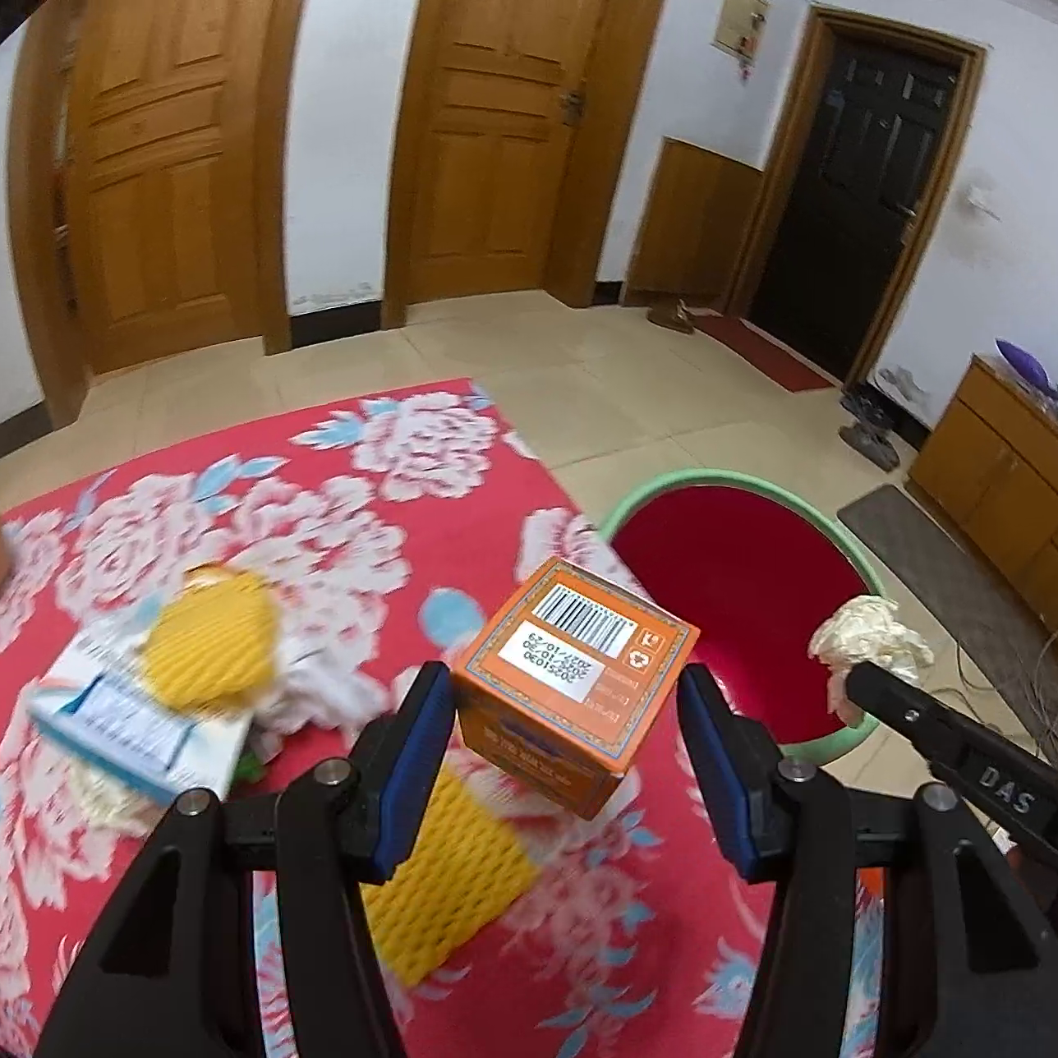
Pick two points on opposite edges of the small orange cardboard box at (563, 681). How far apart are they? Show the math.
Actual size ≈ 4.3 cm
Opposite edges: (478, 635), (649, 728)
Size in the image = √((649 − 478)² + (728 − 635)²) = 195 px
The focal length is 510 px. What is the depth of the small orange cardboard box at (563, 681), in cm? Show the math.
Depth = focal length × actual size / size in the image = 510 × 4.3 / 195 = 11.2 cm
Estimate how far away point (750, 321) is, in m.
2.604
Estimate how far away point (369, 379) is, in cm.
142.8
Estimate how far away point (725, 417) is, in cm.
164.5
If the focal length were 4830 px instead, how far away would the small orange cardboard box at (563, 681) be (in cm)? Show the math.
Depth = focal length × actual size / size in the image = 4830 × 4.3 / 195 = 106.5 cm
